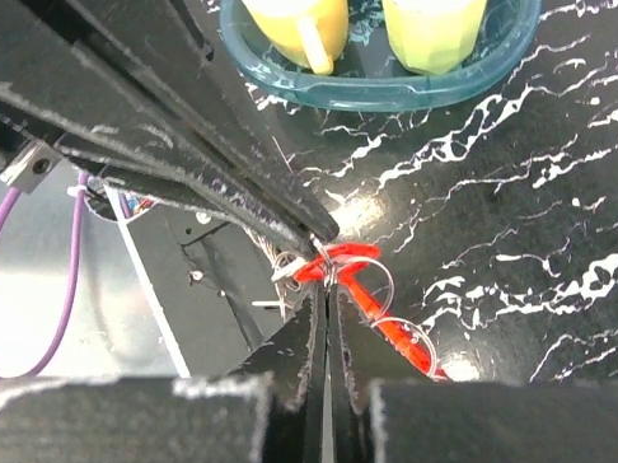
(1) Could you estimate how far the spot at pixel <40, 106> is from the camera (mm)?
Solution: Around 103 mm.
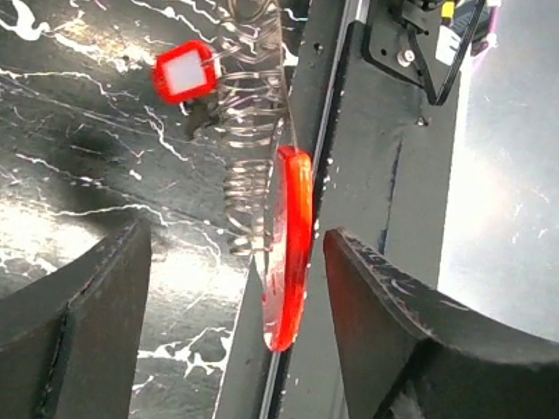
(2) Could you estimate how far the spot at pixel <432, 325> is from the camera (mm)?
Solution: Around 82 mm.
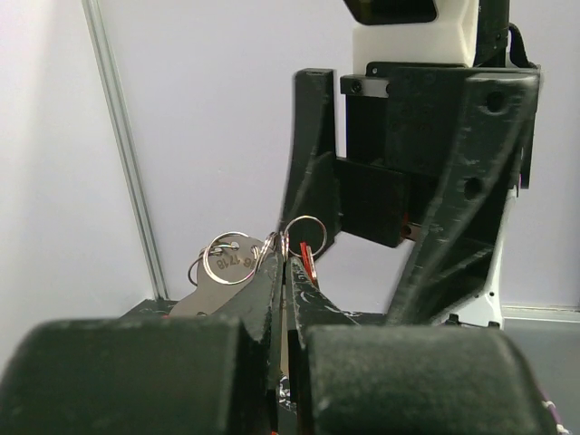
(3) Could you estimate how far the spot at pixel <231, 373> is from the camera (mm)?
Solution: Around 31 mm.
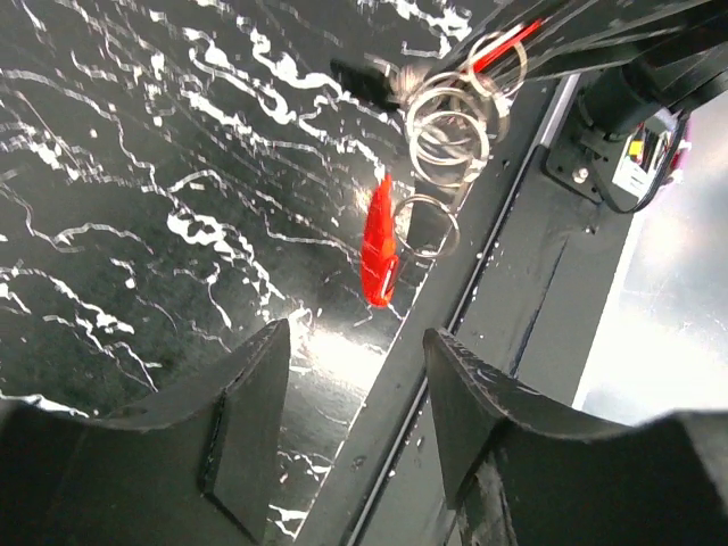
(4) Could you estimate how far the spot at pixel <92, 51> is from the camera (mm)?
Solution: Around 362 mm.
